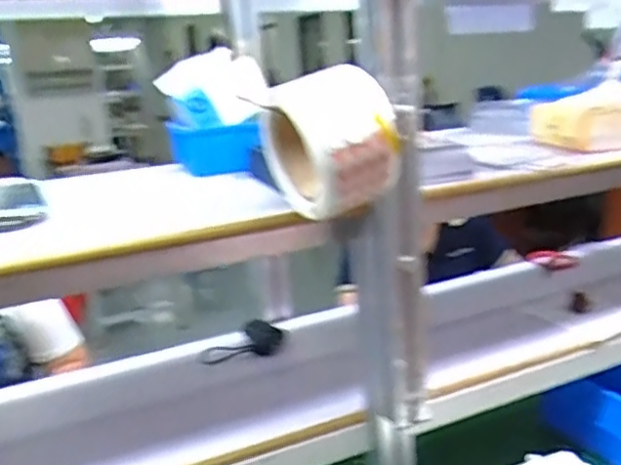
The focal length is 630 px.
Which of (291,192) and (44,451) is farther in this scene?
(44,451)

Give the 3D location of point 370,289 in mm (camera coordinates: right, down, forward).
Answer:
(64, 61, 674)

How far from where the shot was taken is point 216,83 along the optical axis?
2.853 ft

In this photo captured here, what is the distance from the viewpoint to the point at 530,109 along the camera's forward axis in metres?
0.92

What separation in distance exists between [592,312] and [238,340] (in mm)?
543

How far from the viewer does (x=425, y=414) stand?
68.1 centimetres

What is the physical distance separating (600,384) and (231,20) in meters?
0.76

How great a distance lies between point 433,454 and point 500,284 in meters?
0.31

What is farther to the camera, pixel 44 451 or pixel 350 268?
pixel 44 451

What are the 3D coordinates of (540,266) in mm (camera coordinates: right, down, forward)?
(421, 62, 1156)

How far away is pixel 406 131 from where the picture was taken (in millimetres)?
600

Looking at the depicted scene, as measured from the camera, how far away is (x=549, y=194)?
759 mm

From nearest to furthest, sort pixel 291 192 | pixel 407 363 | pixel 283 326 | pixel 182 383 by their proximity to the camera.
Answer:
pixel 291 192 < pixel 407 363 < pixel 182 383 < pixel 283 326

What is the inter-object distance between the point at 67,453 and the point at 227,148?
0.44m

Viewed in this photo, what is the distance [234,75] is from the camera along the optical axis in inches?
33.75

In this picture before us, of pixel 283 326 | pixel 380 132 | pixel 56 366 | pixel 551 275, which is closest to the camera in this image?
pixel 380 132

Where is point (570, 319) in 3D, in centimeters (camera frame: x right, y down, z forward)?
(40.0, 13.4, 97.1)

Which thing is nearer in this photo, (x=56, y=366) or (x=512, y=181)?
(x=512, y=181)

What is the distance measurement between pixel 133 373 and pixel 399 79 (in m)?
0.53

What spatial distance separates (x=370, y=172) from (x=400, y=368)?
0.25m

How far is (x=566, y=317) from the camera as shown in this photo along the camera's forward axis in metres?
0.97

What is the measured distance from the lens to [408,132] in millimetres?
602

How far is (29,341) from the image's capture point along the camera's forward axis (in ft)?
4.09
